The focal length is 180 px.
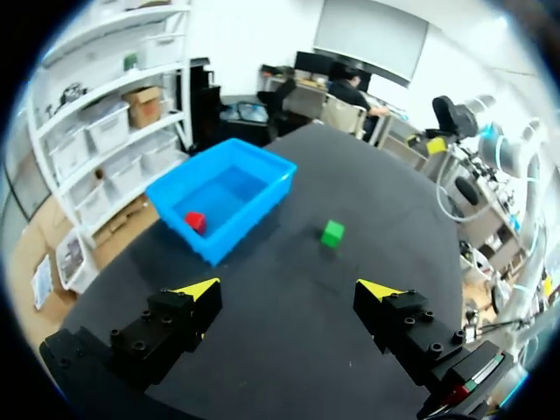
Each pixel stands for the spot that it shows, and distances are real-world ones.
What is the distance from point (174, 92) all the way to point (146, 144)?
1.876ft

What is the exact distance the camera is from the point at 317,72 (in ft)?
7.400

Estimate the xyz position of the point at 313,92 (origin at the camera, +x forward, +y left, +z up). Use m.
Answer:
(2.483, -0.415, 1.958)

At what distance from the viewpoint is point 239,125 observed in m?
1.056

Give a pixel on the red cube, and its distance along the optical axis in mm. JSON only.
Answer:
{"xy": [194, 221], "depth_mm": 260}

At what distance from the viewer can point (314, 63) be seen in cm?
216.8

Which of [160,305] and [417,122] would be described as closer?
[160,305]

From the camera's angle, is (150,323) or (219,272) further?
(219,272)

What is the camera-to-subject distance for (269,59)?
192.8 centimetres

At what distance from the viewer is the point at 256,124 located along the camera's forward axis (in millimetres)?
1071

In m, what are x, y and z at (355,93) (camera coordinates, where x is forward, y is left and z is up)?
(1.504, -0.694, 1.239)

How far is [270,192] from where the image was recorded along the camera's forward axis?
0.991ft

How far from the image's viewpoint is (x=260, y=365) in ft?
0.558

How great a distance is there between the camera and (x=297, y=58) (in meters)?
2.182

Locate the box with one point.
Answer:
[255,197]

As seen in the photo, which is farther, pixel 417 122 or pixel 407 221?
pixel 417 122

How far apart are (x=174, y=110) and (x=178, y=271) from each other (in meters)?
1.391

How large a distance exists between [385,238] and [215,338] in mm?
363

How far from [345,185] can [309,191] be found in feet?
0.359

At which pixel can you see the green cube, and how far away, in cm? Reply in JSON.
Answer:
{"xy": [332, 233], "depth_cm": 30.2}
